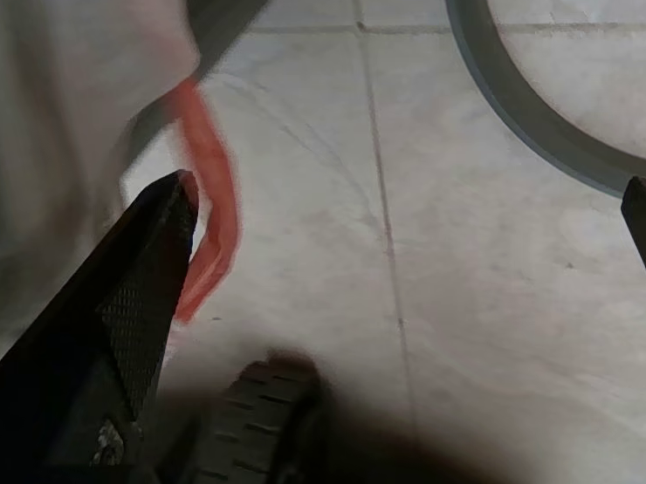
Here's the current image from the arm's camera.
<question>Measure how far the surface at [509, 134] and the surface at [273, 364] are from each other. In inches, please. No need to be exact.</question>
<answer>12 in</answer>
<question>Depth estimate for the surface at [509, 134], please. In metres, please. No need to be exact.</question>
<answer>0.28 m</answer>
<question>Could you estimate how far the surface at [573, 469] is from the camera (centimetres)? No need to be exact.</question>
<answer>47 cm</answer>
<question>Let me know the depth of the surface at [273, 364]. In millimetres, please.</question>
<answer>489 mm</answer>
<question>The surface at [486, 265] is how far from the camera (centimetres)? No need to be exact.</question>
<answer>34 cm</answer>
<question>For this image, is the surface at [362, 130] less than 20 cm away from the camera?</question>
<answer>no</answer>
